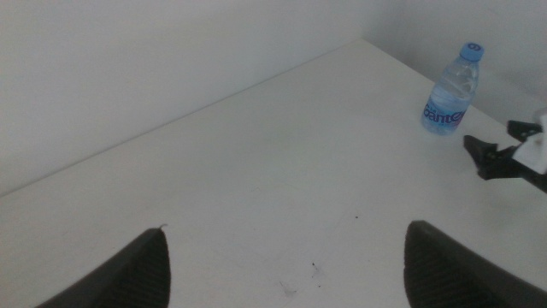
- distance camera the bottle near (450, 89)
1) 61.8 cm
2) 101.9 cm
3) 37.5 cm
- 1
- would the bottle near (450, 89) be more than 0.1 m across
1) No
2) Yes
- 1
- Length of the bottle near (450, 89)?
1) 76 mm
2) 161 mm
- 2
